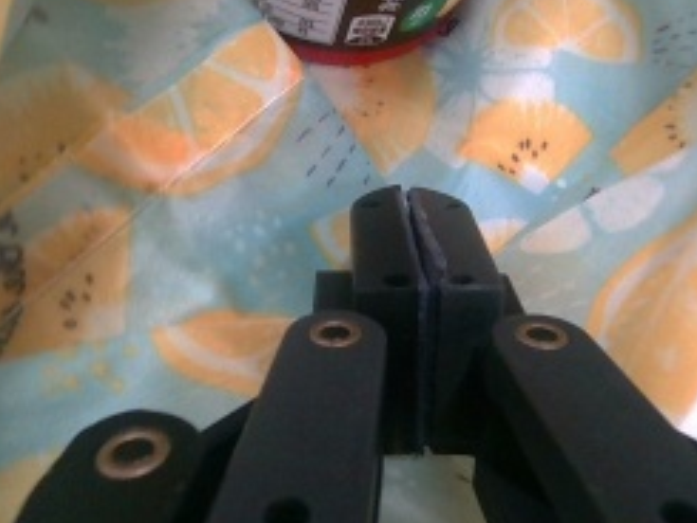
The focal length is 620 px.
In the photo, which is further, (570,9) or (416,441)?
(570,9)

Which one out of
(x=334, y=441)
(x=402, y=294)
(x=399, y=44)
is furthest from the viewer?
(x=399, y=44)

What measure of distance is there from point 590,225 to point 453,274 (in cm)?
5.9

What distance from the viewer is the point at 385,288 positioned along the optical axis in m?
0.08

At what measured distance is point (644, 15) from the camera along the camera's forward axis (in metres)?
0.14

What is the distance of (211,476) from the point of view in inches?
2.48

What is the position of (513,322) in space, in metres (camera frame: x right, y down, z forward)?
(0.021, 0.008, 0.078)

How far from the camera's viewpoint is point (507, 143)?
0.13 metres

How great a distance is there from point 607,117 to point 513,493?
93 millimetres

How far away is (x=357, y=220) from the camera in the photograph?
0.10 metres

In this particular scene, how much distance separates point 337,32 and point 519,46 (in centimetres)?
4.4

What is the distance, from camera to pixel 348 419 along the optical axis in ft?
0.20

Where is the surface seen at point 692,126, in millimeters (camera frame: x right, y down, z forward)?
(76, -30, 134)

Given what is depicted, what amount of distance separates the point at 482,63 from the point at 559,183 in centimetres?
3.0

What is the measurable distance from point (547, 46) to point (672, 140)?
0.03 meters

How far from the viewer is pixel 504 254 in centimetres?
12.3

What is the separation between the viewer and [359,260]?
8.7 centimetres

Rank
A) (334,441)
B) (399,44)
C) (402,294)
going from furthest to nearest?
(399,44) → (402,294) → (334,441)

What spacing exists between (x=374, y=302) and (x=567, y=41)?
0.09 metres

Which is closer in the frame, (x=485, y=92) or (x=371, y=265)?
(x=371, y=265)

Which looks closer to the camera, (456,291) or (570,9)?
(456,291)

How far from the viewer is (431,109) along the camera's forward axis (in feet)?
0.42

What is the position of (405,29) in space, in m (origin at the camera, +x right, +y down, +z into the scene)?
(0.011, -0.045, 0.119)
